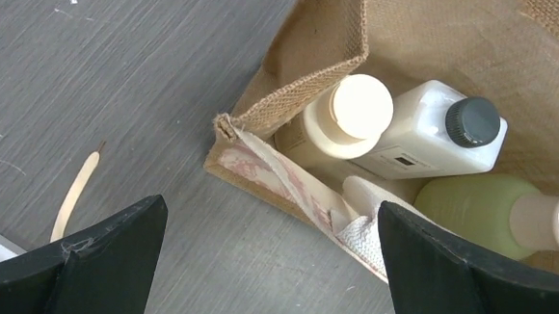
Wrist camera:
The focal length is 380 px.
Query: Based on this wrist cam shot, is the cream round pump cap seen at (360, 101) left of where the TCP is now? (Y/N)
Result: N.
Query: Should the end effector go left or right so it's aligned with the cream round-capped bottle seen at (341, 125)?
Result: Right.
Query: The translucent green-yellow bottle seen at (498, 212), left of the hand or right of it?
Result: Right.
